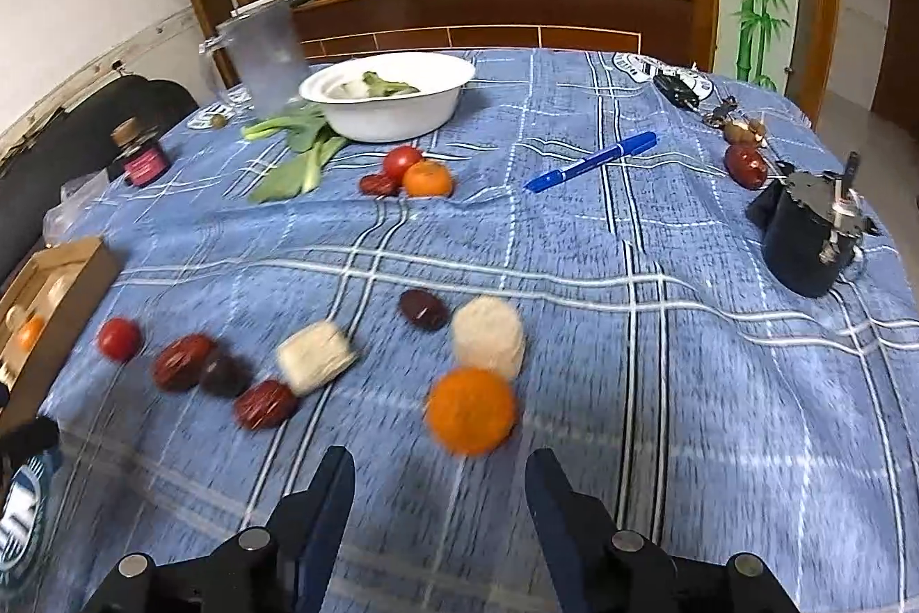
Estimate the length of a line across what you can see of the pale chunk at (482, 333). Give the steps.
True size: about 3.2 cm
Edge pixels: (450, 323), (525, 346)
Apparent size = sqrt((525 - 450)^2 + (346 - 323)^2) = 78 px
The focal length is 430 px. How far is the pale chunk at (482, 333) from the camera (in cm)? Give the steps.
Distance from the camera = focal length * true size / apparent size = 430 * 3.2 / 78 = 17.6 cm
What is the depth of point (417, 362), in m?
0.20
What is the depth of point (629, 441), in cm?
16.0
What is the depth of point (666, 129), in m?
0.29
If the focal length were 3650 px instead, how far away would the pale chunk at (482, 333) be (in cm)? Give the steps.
Distance from the camera = focal length * true size / apparent size = 3650 * 3.2 / 78 = 149.7 cm
